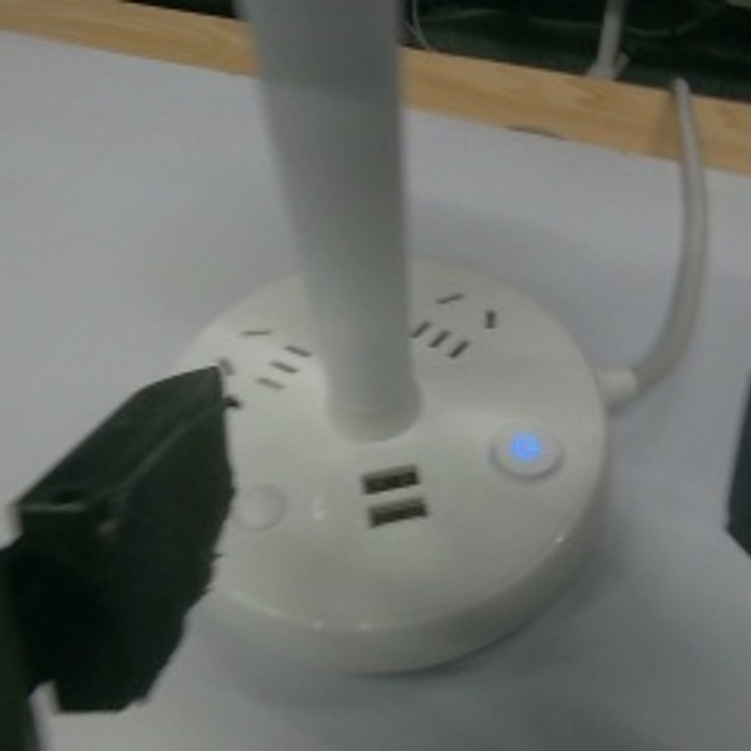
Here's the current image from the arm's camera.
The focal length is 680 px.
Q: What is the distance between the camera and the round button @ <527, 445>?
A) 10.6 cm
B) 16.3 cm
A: B) 16.3 cm
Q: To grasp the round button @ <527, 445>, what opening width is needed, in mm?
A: 16 mm
